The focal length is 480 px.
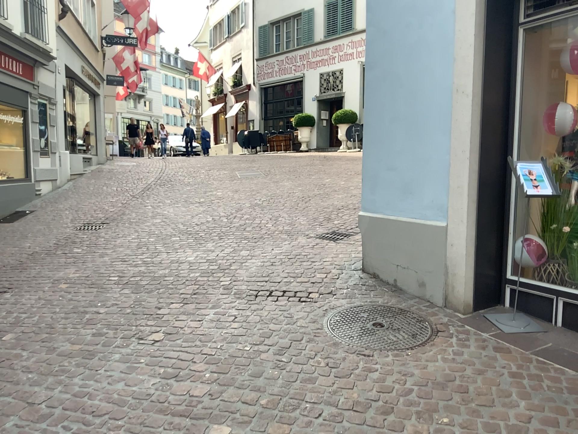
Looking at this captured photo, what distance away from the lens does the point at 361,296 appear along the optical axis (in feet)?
12.7

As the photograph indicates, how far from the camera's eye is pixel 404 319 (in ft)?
11.2

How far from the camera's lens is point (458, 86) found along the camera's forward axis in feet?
10.9

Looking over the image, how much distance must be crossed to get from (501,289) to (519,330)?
516mm

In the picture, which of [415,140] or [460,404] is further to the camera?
[415,140]

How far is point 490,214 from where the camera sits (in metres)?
3.52

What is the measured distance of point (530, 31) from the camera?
354 cm

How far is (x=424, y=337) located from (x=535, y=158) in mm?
1826

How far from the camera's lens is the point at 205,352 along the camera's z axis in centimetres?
298

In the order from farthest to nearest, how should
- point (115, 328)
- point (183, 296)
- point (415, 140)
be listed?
point (183, 296)
point (415, 140)
point (115, 328)

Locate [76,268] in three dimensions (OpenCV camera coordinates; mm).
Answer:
(-2154, 537, 4980)

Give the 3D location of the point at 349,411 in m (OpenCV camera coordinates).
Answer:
(0.32, 0.93, 2.30)

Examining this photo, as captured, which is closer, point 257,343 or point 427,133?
point 257,343

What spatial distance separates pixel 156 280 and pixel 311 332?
186 centimetres

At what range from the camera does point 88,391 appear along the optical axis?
259 cm

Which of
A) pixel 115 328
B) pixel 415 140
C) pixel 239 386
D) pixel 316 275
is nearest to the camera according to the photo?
pixel 239 386

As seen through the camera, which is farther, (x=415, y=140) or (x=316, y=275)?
(x=316, y=275)

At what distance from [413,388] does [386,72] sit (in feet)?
8.41

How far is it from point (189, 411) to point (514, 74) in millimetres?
3126

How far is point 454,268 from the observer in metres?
3.48

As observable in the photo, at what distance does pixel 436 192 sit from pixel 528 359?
1321 millimetres

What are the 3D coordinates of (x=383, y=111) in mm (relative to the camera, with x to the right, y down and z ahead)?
(832, -888, 4004)

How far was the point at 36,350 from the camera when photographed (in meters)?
3.17
